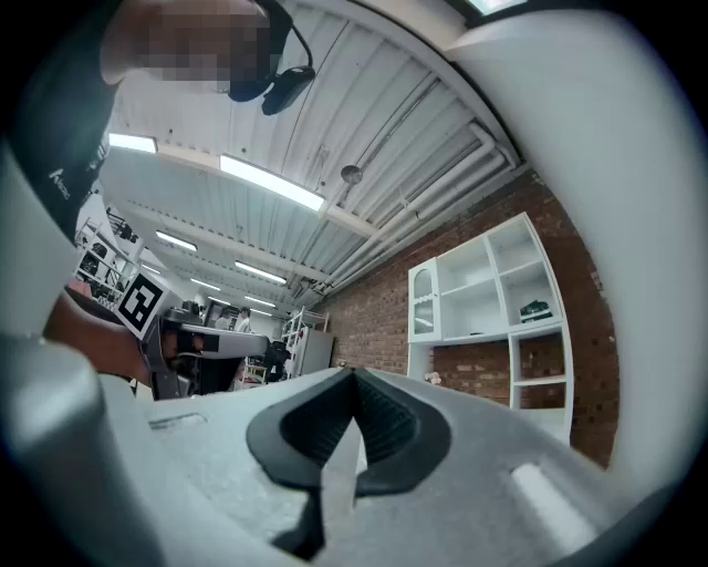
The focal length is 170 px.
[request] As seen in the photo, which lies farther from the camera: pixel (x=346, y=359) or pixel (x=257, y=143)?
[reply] pixel (x=346, y=359)
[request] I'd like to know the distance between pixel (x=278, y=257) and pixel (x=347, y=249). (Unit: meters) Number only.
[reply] 1.71
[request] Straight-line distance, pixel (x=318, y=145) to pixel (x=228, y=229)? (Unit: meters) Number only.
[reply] 2.76
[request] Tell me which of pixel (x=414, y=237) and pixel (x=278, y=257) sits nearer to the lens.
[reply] pixel (x=414, y=237)
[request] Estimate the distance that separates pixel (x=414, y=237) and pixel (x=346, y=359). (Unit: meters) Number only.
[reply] 2.14
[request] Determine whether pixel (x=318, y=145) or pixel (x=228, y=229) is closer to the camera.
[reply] pixel (x=318, y=145)
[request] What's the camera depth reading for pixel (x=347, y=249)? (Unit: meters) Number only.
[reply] 3.12
